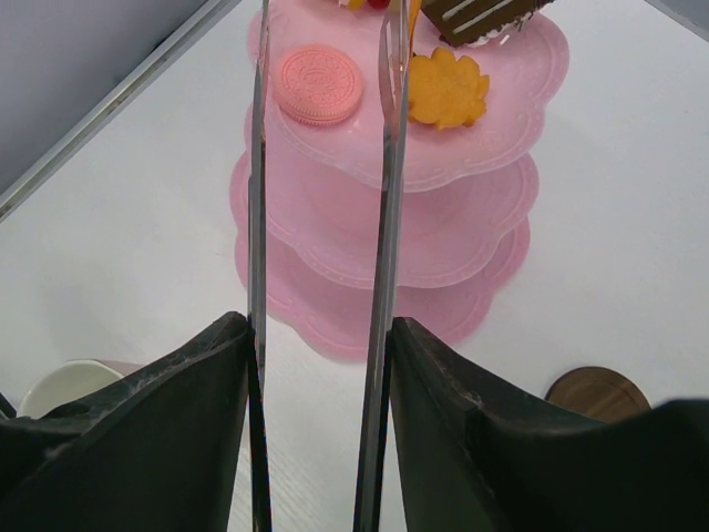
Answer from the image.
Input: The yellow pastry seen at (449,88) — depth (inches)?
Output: ~8.7 inches
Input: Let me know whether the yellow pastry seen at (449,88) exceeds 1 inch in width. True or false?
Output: True
